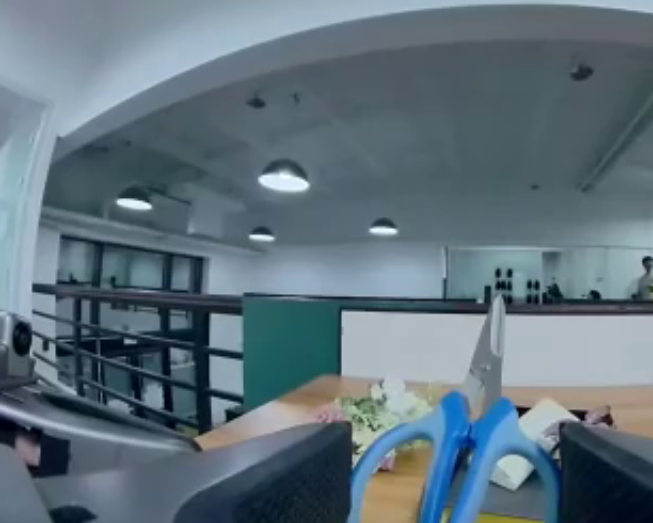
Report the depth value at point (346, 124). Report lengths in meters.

around 3.928 m

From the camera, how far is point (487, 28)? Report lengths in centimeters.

around 106.8 cm

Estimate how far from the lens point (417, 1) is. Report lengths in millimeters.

around 1099 mm

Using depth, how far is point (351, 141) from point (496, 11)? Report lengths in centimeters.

around 342.9 cm

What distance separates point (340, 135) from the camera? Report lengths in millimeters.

around 4200 mm

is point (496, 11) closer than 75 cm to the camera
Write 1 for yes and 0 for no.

0

